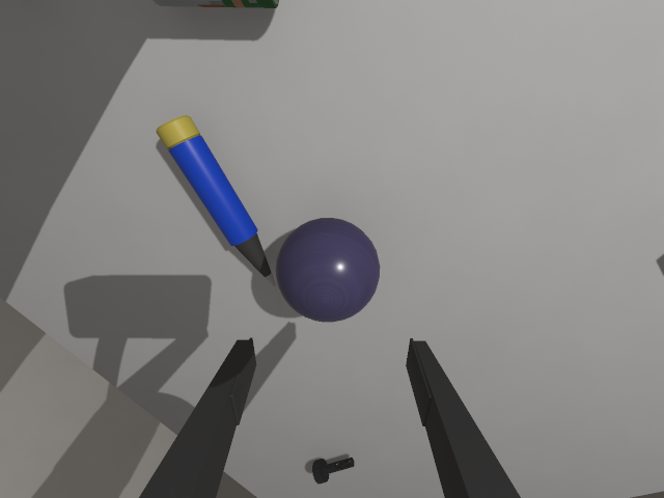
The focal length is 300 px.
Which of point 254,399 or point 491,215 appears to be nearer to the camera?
point 491,215

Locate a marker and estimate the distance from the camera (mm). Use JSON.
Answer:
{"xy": [214, 189], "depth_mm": 157}

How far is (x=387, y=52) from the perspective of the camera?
0.464 ft

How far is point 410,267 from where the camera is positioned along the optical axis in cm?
19.4

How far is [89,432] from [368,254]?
570 mm

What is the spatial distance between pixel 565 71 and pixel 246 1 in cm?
14.9

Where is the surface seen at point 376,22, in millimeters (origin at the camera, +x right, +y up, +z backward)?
(20, 104, -136)

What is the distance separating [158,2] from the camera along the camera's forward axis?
12.3 cm

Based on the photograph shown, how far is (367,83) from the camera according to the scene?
0.484 feet

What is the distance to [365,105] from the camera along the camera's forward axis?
0.152 metres

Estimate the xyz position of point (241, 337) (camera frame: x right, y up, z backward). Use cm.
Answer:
(-7.0, -6.8, -22.8)

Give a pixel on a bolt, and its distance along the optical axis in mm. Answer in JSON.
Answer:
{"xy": [327, 468], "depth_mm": 286}

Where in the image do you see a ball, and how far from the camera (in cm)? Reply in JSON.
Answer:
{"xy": [327, 270], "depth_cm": 13.6}

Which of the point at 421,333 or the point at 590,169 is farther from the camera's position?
the point at 421,333

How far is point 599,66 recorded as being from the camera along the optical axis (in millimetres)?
141

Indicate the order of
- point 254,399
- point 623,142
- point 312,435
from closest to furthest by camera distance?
point 623,142, point 254,399, point 312,435

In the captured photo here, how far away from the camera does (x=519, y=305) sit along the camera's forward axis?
0.205m

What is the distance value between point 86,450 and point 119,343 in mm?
365

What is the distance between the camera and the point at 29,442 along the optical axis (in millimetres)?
395

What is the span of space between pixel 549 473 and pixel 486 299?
0.239 metres
